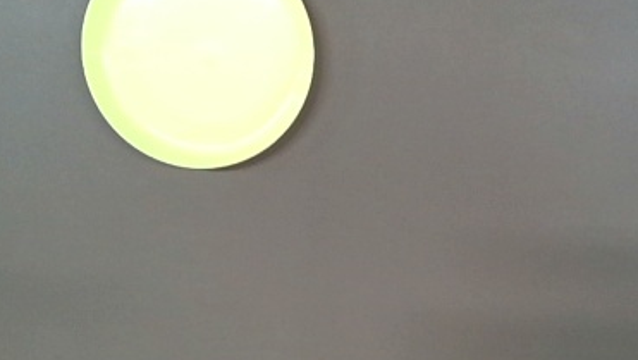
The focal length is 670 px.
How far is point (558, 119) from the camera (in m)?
0.552
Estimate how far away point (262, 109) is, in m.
0.543
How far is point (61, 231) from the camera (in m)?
0.564
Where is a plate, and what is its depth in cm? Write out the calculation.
Position in the image: (198, 54)
Edge pixels: (81, 49), (313, 49)
Size in pixels = 313 - 81 = 232 px
Real size ≈ 18.3 cm
Distance from the camera = focal length · real size / size in pixels = 670 · 18.3 / 232 = 52.8 cm
